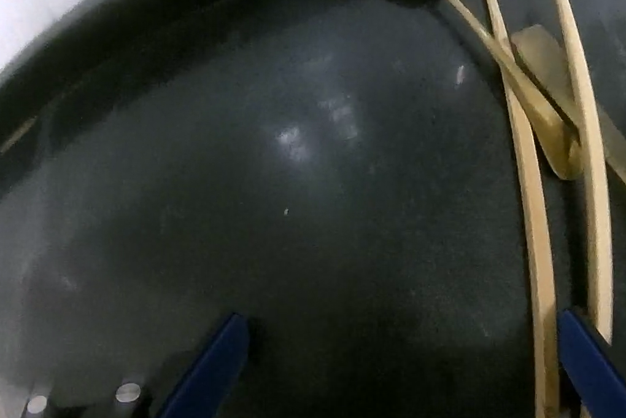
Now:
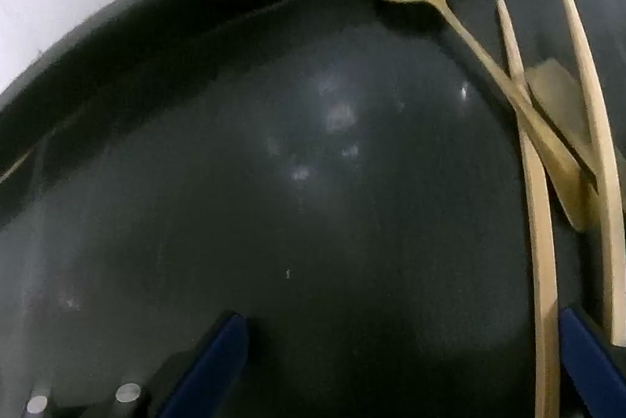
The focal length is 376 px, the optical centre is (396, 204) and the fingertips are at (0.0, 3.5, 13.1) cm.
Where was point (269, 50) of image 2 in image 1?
[273, 21]
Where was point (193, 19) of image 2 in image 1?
out of view
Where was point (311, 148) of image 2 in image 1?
[312, 120]
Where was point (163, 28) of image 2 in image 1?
[172, 0]
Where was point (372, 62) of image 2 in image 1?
[371, 32]
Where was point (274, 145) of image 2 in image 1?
[276, 112]
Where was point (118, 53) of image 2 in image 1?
[127, 23]
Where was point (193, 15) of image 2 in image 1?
out of view
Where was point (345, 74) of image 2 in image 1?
[345, 44]
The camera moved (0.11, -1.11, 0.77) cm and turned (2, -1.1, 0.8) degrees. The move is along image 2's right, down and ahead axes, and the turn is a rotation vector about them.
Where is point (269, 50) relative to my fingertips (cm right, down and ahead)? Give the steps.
In image 1: (273, 21)
Lens distortion: too large to triangulate
Depth ≈ 15.7 cm
Right of the camera ≈ -5.9 cm
Down from the camera ≈ -7.1 cm
From the fingertips = (right, down, depth) − fingertips = (-5.9, -7.1, 15.7) − (0.0, 3.5, 13.1) = (-5.9, -10.6, 2.6) cm
Between the fingers? no
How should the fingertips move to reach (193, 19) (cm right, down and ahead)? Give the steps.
In image 1: out of view, so can't triangulate
Depth ≈ 15.4 cm
Right of the camera ≈ -10.3 cm
Down from the camera ≈ -9.4 cm
From the fingertips = (right, down, depth) − fingertips = (-10.3, -9.4, 15.4) − (0.0, 3.5, 13.1) = (-10.3, -12.9, 2.3) cm
Between the fingers? no
